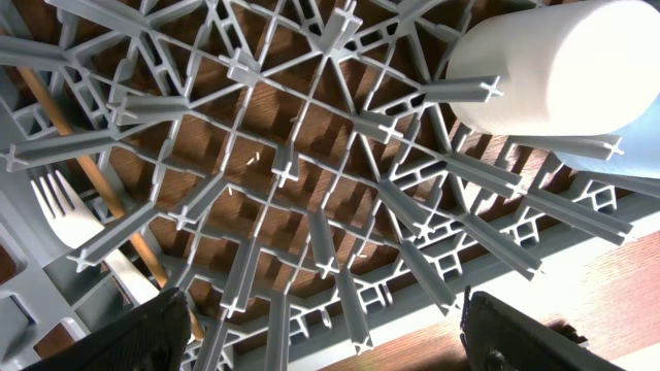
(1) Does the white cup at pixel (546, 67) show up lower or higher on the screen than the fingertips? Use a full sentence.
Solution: In the picture, the white cup at pixel (546, 67) appears higher than the fingertips.
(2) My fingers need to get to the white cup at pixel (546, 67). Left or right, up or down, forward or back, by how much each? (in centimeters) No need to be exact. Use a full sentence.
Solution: The fingertips will meet the white cup at pixel (546, 67) after a gripper-frame move of 9 centimeters right, 6 centimeters up and 8 centimeters forward.
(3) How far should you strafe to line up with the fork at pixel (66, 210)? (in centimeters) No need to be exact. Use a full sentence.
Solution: The off-center distance of the fork at pixel (66, 210) from the gripper centerline is 15 centimeters left.
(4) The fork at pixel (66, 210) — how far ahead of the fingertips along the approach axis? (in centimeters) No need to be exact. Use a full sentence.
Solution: Projected onto the approach axis, the distance from the fingertips to the fork at pixel (66, 210) comes to 10 centimeters.
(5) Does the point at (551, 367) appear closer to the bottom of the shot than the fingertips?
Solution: Yes.
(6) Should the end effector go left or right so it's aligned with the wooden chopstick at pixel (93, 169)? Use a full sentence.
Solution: From the hand's current position, the wooden chopstick at pixel (93, 169) is to the left.
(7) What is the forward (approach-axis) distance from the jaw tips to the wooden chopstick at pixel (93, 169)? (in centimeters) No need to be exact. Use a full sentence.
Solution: In the gripper's forward direction, the gap from the tips to the wooden chopstick at pixel (93, 169) measures 13 centimeters.
